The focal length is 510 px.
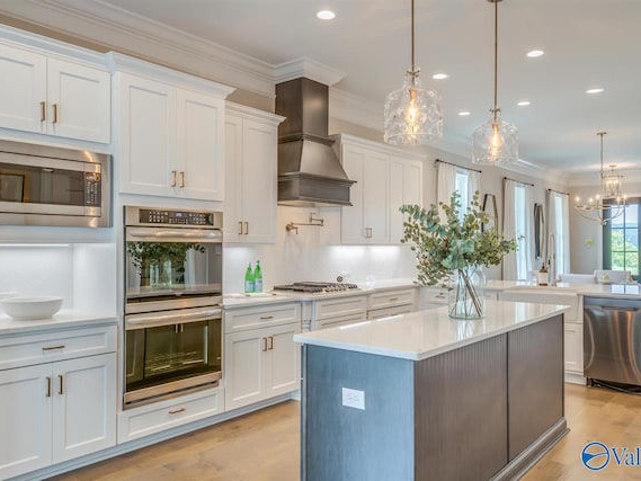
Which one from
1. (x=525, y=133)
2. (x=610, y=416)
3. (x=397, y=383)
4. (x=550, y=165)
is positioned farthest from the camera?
(x=550, y=165)

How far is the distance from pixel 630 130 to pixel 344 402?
272 inches

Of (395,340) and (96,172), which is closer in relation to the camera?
(395,340)

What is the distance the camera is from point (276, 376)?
4226 millimetres

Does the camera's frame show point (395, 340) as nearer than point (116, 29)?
Yes

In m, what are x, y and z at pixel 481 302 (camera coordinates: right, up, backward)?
(1.02, -0.39, -3.19)

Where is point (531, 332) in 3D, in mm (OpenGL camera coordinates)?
(1341, -588, -3207)

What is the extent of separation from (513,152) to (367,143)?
7.03 ft

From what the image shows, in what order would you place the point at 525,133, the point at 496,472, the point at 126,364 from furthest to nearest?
the point at 525,133 > the point at 126,364 > the point at 496,472

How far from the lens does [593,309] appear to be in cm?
481

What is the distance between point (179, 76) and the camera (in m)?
3.61

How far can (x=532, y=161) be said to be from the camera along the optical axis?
386 inches

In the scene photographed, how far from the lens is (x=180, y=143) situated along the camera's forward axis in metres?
3.64

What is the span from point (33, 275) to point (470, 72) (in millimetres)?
4053

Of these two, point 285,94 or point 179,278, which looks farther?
point 285,94

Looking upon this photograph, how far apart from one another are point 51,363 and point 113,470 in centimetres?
77

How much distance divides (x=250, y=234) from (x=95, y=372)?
167cm

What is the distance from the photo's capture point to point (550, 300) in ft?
16.5

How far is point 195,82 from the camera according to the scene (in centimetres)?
371

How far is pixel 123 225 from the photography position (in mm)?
3290

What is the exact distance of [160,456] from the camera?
332 cm

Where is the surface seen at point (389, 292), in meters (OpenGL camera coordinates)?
(0.73, -0.55, -5.37)

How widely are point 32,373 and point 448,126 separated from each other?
580cm
